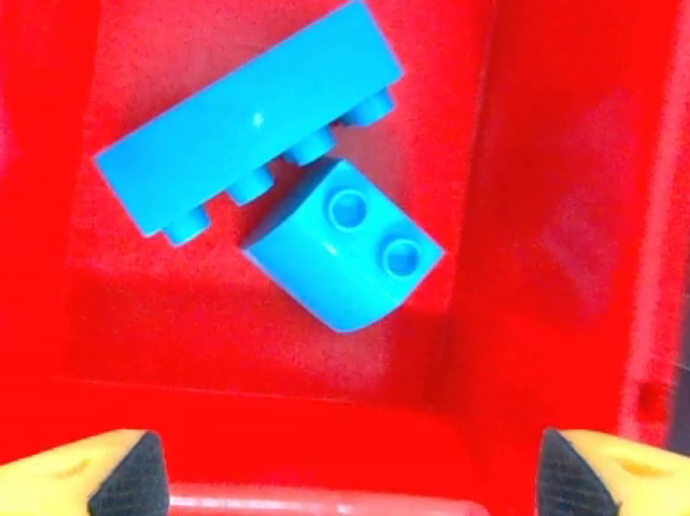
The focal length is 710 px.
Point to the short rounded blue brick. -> (344, 244)
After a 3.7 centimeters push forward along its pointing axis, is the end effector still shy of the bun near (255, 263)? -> bun not found
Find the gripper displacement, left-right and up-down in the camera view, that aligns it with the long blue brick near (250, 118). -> left by 2.0 centimeters; up by 2.4 centimeters
